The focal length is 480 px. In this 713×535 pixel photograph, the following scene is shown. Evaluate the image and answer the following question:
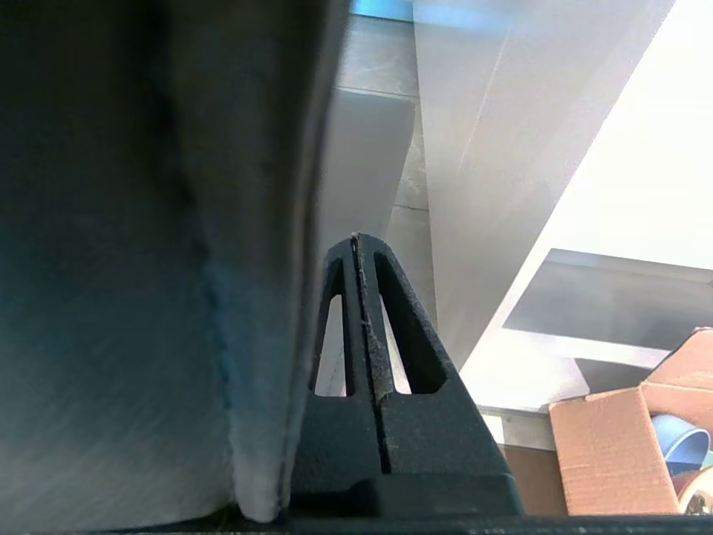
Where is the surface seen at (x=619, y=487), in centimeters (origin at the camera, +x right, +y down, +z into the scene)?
(34.6, 29.3, 66.1)

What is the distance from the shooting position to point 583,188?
1.609 ft

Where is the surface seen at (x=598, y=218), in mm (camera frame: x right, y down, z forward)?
(244, -50, 505)

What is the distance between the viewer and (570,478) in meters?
0.70

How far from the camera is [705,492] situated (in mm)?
666

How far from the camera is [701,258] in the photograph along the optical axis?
0.54 meters

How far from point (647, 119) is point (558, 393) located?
19.15 inches

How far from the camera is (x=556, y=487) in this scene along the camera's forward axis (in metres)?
0.79

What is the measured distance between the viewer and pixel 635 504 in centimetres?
63.4

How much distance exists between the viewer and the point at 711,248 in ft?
1.74

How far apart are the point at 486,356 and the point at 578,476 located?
0.20 meters

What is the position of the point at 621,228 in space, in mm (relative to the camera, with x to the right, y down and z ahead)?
(269, -40, 512)

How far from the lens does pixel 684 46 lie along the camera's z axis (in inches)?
14.88

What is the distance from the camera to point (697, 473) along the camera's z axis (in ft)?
2.20
